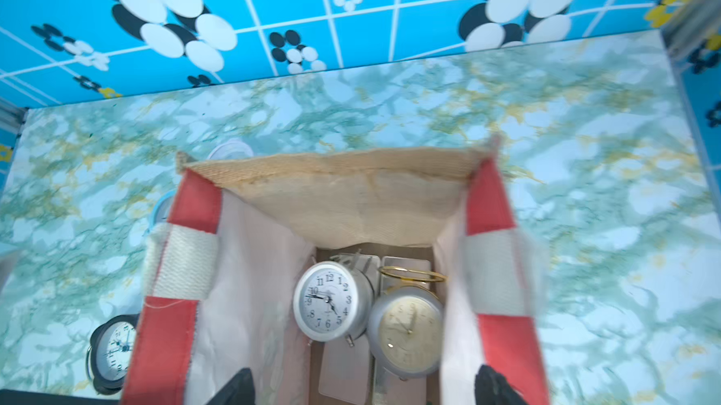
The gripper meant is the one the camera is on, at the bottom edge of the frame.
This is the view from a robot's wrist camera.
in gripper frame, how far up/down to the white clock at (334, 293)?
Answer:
down: 0.114 m
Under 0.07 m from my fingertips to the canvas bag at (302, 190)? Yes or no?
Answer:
no
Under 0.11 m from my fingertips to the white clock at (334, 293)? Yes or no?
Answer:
no
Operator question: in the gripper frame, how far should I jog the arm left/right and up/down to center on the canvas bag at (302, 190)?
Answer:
left: 0.039 m, up: 0.024 m
